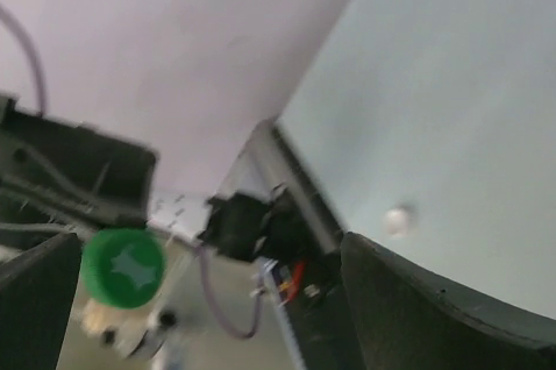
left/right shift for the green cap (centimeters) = left: 3.2
